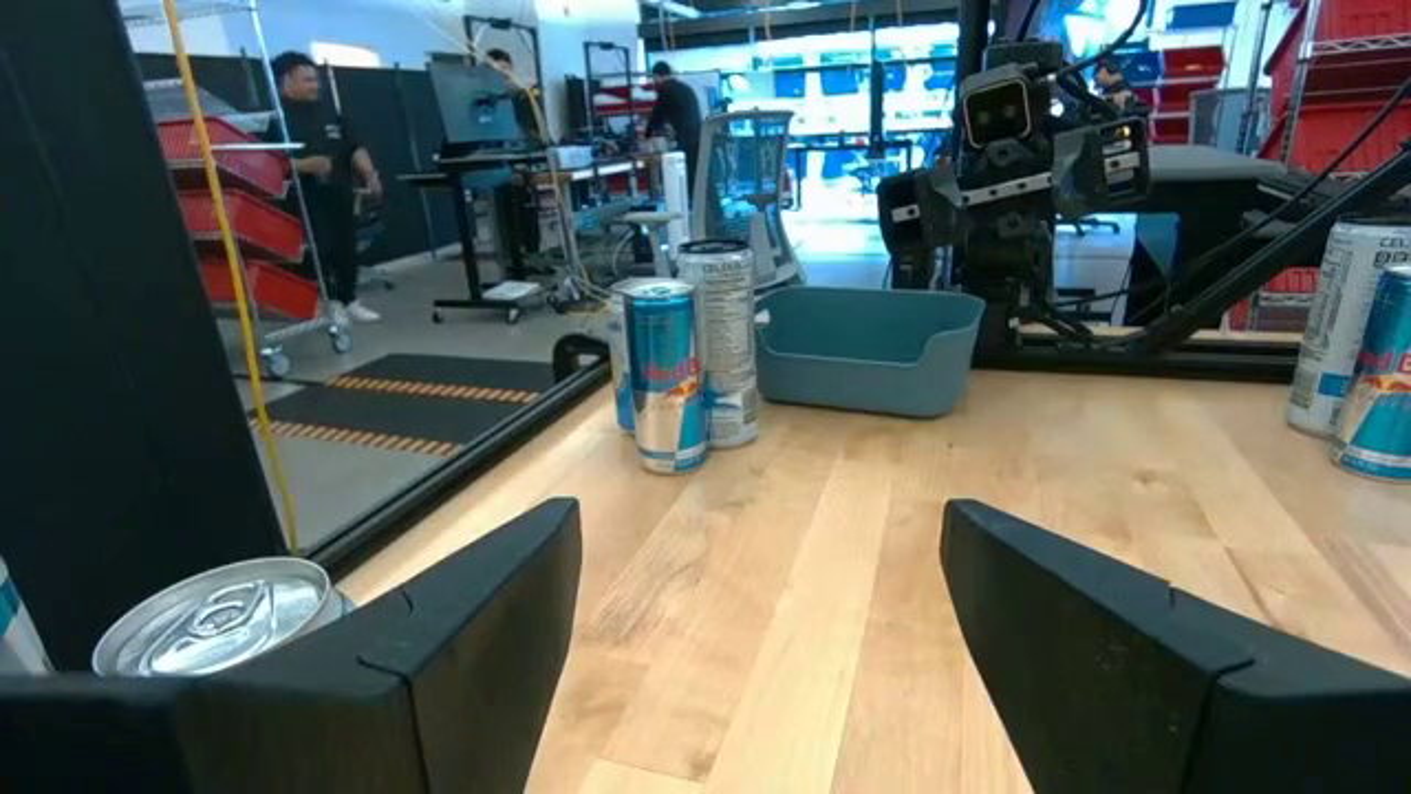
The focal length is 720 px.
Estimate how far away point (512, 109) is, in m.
3.917
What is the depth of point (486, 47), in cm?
407.9
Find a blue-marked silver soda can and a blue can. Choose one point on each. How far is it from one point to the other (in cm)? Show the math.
Blue-marked silver soda can: pixel (256, 603), depth ≈ 20.1 cm
Blue can: pixel (658, 298), depth ≈ 52.5 cm
Difference in the image plane ≈ 16.1 cm
Depth difference = 52.5 - 20.1 = 32.4 cm
Total distance = √(difference in the image plane² + depth difference²) = √(16.1² + 32.4²) = 36.2 cm
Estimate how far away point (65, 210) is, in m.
1.147
